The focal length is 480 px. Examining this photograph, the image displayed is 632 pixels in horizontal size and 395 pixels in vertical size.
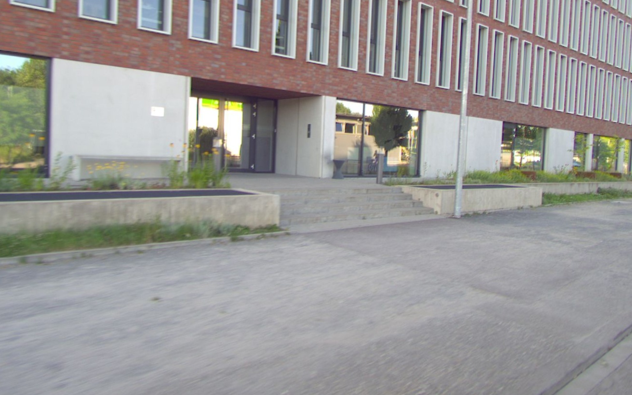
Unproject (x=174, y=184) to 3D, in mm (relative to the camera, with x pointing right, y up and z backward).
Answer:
(-2848, 251, -9406)

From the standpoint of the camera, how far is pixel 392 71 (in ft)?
56.6

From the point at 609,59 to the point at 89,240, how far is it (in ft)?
108

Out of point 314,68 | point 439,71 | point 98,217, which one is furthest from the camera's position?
point 439,71

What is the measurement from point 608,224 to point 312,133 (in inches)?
331

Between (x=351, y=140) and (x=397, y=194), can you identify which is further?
(x=351, y=140)

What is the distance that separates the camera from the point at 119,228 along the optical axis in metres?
6.69

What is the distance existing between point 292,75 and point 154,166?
16.7ft

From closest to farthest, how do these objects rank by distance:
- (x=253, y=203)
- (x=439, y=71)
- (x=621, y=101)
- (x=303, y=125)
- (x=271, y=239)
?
(x=271, y=239) < (x=253, y=203) < (x=303, y=125) < (x=439, y=71) < (x=621, y=101)

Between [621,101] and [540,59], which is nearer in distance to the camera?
[540,59]

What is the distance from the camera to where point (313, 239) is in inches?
317

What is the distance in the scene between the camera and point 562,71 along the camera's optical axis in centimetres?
2600

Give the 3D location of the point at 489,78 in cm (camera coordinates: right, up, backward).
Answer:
(769, 512, -2149)

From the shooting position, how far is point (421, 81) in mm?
18316

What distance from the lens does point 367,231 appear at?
902 centimetres

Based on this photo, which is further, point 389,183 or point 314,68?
point 314,68

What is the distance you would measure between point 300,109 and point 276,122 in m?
1.34

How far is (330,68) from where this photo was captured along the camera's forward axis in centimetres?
1524

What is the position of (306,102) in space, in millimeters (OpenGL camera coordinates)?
(-327, 3075, -15818)

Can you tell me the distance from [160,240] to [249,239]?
152 cm

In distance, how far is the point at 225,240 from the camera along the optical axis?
745 cm

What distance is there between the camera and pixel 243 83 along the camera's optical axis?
13.3m

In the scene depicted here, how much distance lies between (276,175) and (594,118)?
2318 cm
